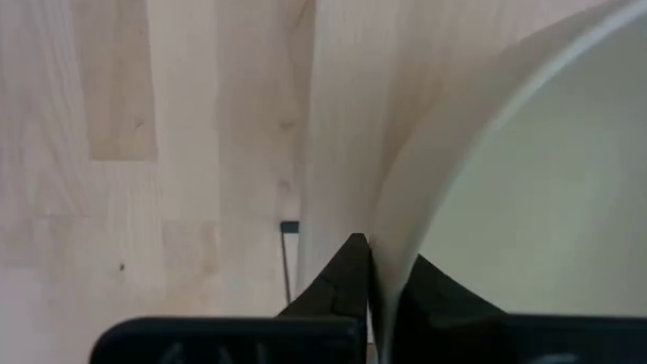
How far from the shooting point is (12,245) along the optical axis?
26.9 cm

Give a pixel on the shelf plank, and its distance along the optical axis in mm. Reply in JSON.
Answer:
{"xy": [202, 120], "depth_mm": 267}

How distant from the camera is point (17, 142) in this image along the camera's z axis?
251 mm

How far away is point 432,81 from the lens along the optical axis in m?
0.135

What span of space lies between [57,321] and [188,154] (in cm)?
18.5

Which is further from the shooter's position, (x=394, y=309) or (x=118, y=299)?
(x=118, y=299)

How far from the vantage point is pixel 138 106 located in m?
0.257

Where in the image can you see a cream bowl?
[543,185]

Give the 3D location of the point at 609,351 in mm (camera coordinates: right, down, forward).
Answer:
(30, 18, 35)

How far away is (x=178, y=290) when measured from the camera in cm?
30.2

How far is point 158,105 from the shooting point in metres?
0.259

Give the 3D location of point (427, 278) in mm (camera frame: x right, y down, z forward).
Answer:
(22, 20, 72)

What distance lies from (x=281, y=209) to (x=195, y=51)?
0.138 meters

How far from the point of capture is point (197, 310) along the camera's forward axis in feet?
1.017

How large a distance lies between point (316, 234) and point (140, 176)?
0.623 ft

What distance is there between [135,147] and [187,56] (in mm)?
79

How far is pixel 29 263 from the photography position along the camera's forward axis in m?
0.275

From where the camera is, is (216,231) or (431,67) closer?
(431,67)
